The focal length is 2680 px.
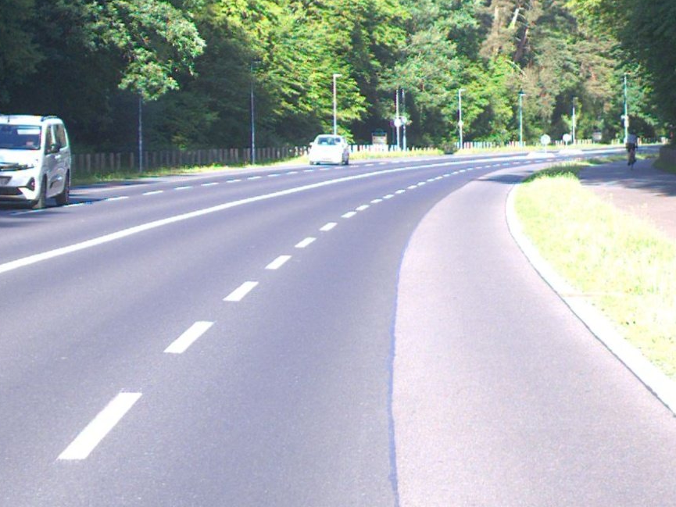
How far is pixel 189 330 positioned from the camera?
1986 cm

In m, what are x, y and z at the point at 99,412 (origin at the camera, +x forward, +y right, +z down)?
(14.17, -1.26, 0.84)

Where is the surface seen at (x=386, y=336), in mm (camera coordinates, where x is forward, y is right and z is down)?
(19352, 353, 595)

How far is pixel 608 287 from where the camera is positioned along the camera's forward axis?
26100 mm

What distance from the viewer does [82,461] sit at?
12.1 m

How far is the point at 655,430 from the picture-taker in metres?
13.9

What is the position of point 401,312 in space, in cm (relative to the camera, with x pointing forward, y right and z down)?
(2210, 52, 49)

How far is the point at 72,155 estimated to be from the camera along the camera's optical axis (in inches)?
2094

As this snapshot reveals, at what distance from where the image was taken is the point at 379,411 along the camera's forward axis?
47.7 ft

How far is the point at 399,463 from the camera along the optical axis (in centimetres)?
1225

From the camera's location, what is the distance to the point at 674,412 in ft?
48.4

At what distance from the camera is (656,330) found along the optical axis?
2040 cm
